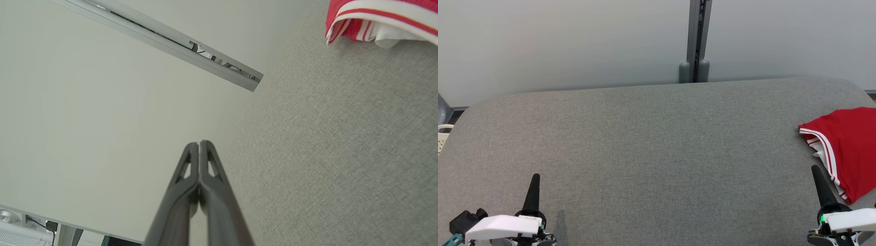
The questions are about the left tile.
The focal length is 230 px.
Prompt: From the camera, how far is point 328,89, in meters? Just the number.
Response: 0.254

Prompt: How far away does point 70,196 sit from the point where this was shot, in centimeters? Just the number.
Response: 94.2

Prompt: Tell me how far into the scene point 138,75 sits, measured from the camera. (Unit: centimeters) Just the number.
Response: 71.3

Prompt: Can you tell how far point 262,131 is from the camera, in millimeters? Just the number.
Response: 345

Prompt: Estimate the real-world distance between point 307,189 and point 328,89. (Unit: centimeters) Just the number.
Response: 10.9

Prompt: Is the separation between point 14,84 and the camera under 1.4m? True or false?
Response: true

